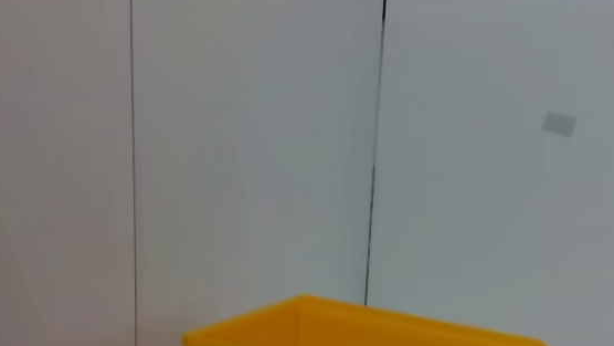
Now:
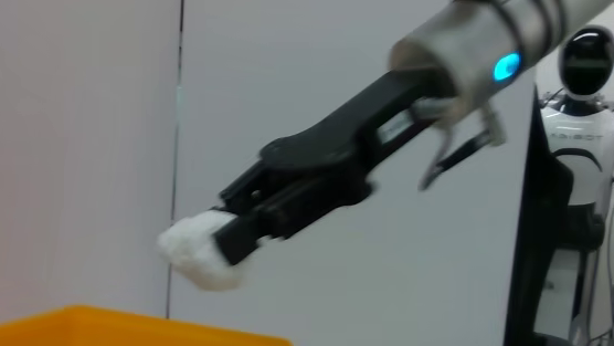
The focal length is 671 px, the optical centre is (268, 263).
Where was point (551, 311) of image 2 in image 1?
out of view
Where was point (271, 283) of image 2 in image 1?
[480, 269]
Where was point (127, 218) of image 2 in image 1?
[332, 203]
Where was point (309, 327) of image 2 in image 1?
[524, 317]
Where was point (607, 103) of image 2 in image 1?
out of view
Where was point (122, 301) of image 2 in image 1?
[326, 286]
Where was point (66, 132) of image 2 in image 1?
[282, 119]
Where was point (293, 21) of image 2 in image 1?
out of view
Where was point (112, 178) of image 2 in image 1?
[320, 163]
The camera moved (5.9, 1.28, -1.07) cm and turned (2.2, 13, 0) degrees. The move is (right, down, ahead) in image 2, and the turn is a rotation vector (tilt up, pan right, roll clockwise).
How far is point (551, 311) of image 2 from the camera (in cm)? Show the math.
Match in image 1: out of view, so can't triangulate
Estimated depth ≈ 236.7 cm
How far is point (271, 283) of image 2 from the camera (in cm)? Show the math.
Match in image 1: (480, 269)
Lens distortion: small
With the camera's turn undone = (480, 269) rotated by (-2.2, -13, 0) degrees = (321, 294)
Disparity in x = 321 - 271 = 50 px
Pixels from centre = 321 - 268 = 53 px
Depth = (focal length × move right - pixels from centre × move ahead) / disparity = (671 × 5.9 - 53 × (-1.07)) / 50 = (3958.9 - (-56.71)) / 50 = 4015.61 / 50 = 80.3 cm
